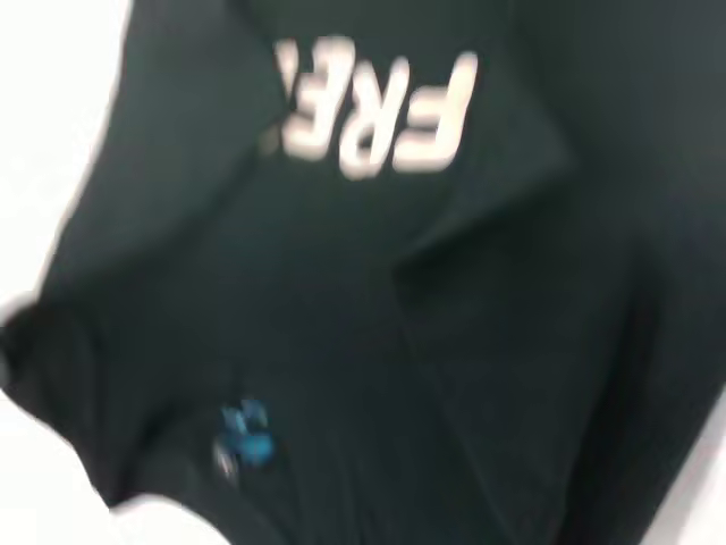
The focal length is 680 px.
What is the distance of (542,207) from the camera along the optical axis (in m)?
0.264

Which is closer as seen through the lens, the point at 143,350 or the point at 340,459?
the point at 340,459

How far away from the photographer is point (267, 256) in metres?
0.343

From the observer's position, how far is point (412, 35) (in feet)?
1.058

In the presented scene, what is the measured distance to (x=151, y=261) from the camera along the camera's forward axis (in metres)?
0.392

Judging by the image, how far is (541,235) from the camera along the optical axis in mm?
262

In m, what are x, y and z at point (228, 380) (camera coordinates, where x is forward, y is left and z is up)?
(0.339, 0.070, -0.053)

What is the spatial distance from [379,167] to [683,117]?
128 millimetres

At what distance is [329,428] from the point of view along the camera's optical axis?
30.0 cm

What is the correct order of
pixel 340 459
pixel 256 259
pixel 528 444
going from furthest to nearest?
pixel 256 259
pixel 340 459
pixel 528 444

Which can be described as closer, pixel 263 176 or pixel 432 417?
pixel 432 417

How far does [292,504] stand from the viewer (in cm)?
30.1

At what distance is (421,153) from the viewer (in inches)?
11.95

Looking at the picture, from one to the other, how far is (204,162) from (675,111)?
24.0cm

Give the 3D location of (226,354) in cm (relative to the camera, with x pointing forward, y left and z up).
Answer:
(34.5, 7.2, -4.1)

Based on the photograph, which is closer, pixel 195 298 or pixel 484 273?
pixel 484 273

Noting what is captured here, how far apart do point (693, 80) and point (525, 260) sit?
0.279 feet

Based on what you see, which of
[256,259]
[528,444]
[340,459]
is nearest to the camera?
[528,444]

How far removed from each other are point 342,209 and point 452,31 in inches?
3.69

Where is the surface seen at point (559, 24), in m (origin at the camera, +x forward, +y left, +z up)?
(0.279, -0.076, 0.100)

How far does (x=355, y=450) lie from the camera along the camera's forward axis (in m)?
0.290

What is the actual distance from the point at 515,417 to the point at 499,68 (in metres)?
0.144
